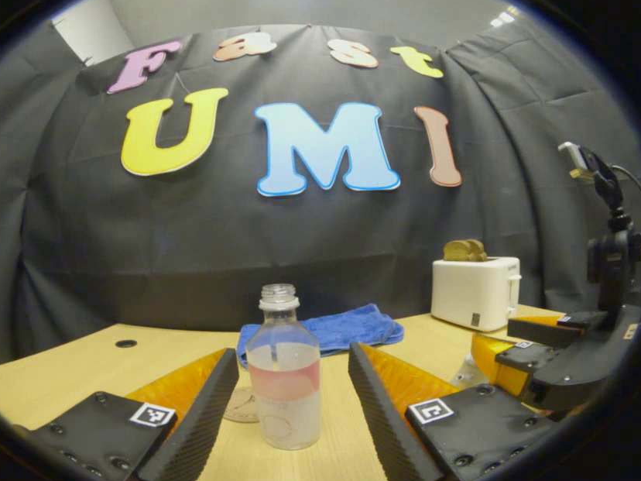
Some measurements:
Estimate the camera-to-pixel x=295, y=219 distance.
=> About 61.6 cm
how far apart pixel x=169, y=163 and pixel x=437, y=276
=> About 81.4 cm
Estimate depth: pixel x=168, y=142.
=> About 56.6 cm
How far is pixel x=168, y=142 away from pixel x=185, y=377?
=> About 72.7 cm
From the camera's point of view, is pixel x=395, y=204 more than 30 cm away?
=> Yes
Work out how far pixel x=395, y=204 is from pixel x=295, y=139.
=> About 34.3 cm
